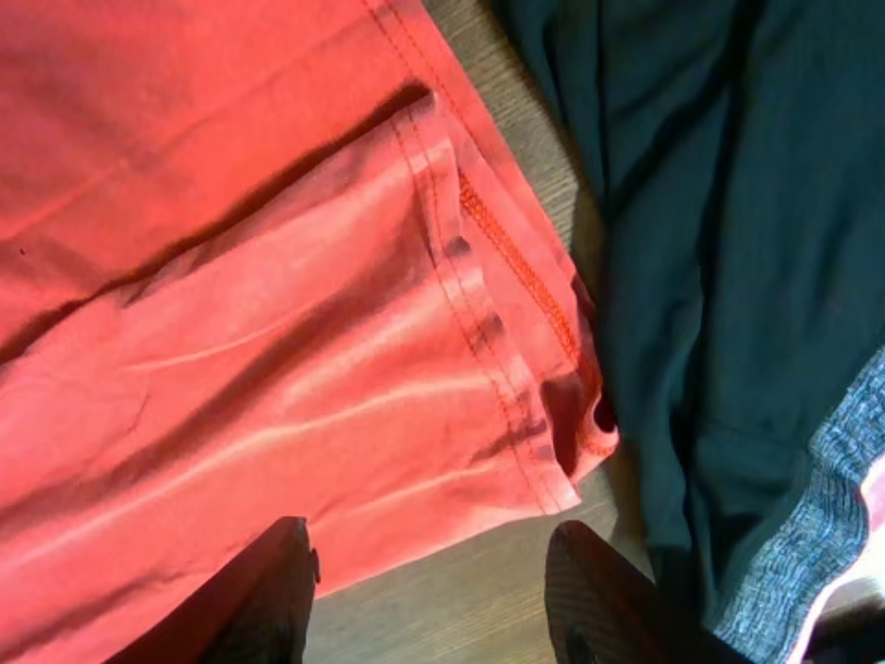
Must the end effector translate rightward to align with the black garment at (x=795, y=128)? yes
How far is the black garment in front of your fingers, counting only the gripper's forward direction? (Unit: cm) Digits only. 11.8
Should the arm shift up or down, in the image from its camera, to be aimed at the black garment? up
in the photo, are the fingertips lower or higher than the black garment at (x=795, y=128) lower
